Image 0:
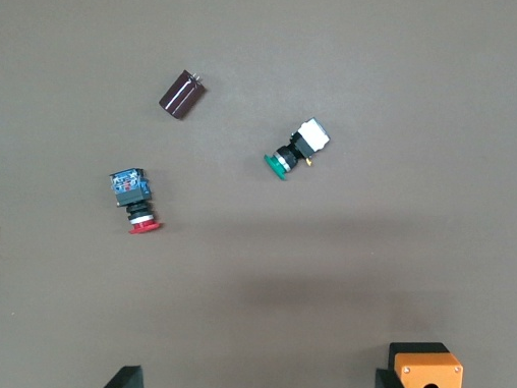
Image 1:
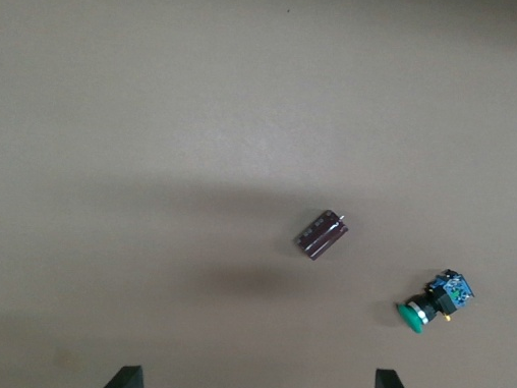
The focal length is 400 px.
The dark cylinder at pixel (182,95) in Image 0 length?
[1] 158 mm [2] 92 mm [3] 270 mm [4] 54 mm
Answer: 4
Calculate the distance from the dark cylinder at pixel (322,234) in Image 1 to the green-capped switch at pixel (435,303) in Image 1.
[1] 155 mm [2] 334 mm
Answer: 1
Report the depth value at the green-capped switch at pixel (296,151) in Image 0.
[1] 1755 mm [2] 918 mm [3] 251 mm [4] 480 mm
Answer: 4
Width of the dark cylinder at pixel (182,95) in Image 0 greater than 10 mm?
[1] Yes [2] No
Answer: 1
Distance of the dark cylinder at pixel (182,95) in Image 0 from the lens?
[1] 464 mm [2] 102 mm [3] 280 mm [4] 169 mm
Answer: 1
